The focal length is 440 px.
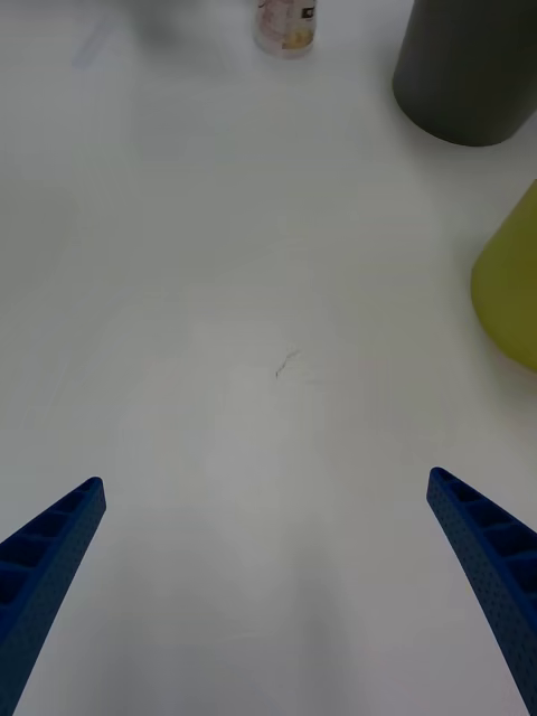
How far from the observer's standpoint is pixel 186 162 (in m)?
0.421

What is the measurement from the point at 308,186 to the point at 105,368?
26.3 centimetres

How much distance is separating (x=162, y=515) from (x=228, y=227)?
25.1 cm

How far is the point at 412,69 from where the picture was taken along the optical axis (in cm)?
46.1

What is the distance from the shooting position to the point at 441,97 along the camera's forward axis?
45.0cm

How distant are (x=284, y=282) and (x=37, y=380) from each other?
212 millimetres

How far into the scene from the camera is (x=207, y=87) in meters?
0.467

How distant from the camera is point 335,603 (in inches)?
11.45

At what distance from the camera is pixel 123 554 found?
0.283 metres

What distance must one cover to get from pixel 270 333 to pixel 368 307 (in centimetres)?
9.4

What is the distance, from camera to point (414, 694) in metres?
0.278

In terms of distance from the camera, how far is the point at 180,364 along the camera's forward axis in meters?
0.341

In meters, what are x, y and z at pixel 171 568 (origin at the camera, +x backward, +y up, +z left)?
(-0.285, -0.135, 0.060)

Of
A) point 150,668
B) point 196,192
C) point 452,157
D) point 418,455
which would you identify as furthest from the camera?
point 452,157

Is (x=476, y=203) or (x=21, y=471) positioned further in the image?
(x=476, y=203)

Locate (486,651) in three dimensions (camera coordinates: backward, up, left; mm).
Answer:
(-296, -198, -151)

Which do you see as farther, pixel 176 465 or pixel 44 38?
pixel 44 38

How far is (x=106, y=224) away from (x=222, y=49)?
276mm

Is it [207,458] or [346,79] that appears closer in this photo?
[207,458]

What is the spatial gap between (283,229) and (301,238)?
0.019m

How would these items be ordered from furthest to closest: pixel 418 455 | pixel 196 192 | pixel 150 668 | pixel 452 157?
pixel 452 157, pixel 196 192, pixel 418 455, pixel 150 668

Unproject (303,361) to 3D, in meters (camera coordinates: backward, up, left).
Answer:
(-0.357, 0.000, -0.032)

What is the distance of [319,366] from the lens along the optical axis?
357mm
